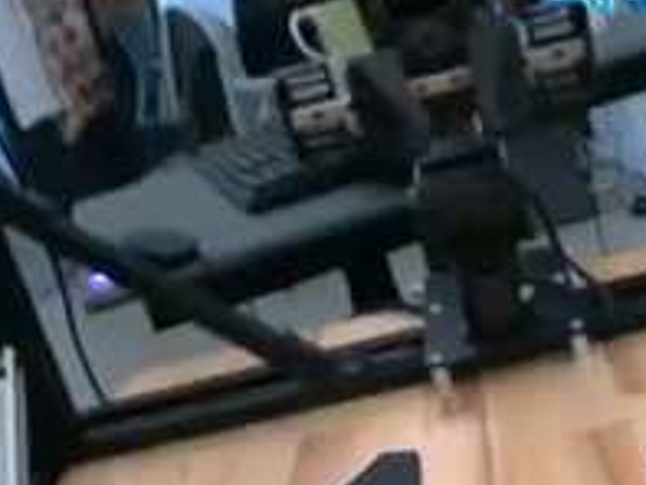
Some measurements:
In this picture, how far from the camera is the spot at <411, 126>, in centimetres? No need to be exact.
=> 57
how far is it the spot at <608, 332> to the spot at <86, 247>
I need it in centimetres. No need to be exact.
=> 40
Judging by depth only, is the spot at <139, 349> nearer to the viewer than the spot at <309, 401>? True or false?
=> False
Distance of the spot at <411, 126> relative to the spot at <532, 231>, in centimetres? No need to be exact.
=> 27
